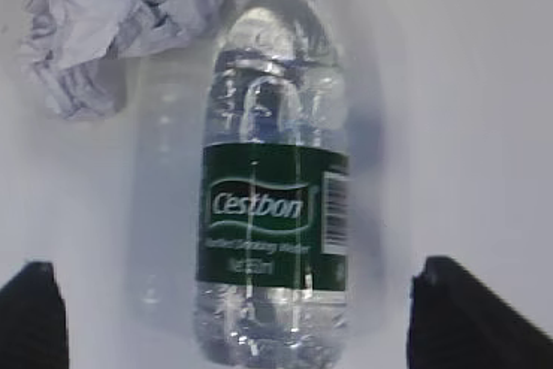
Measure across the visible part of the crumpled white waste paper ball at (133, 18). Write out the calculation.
Actual size ≈ 8.6 cm
Edges: (27, 24), (219, 14)
Size in the image = √((219 - 27)² + (24 - 14)²) = 192 px
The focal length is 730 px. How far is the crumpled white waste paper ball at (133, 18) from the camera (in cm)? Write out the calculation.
Depth = focal length · actual size / size in the image = 730 · 8.6 / 192 = 32.7 cm
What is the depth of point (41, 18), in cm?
32.4
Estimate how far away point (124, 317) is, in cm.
32.8
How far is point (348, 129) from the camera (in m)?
0.332
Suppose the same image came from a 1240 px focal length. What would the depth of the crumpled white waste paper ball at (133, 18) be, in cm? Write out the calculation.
Depth = focal length · actual size / size in the image = 1240 · 8.6 / 192 = 55.5 cm
